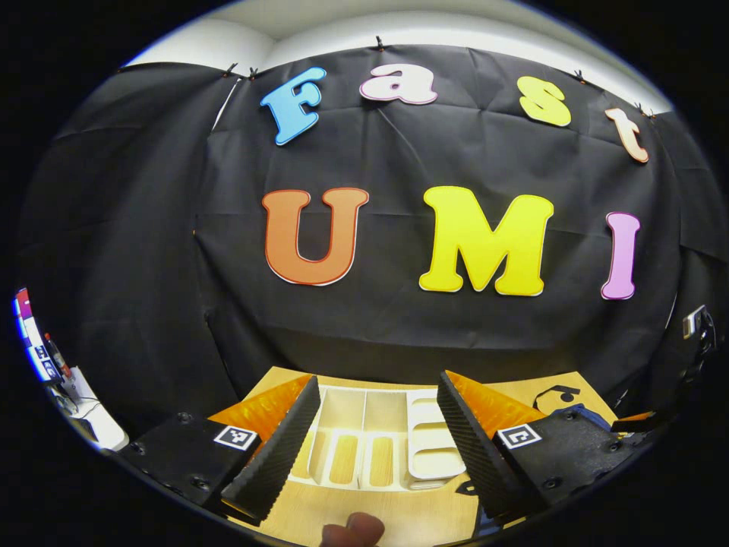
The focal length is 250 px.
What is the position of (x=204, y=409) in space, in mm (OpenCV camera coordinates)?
(-592, 547, 584)

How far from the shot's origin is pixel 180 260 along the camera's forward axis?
1.864 ft

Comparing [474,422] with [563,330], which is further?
[563,330]

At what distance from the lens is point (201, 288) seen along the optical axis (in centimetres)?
63.9

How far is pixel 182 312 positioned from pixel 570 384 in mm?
1288

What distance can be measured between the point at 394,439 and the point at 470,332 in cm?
35.7

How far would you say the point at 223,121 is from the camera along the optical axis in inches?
21.71

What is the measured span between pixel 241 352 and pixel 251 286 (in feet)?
0.932

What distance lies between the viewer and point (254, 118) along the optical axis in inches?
22.34

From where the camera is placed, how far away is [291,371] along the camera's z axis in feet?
2.194

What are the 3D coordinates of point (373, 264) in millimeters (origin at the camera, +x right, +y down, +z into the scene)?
(21, -24, 578)

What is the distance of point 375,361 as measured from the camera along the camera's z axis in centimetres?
62.7

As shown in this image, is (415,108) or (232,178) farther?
(232,178)

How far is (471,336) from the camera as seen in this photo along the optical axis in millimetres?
561

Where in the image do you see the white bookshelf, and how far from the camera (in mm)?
[373,441], 408 mm

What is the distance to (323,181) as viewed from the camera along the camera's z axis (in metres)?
0.572

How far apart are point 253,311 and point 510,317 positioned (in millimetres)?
718
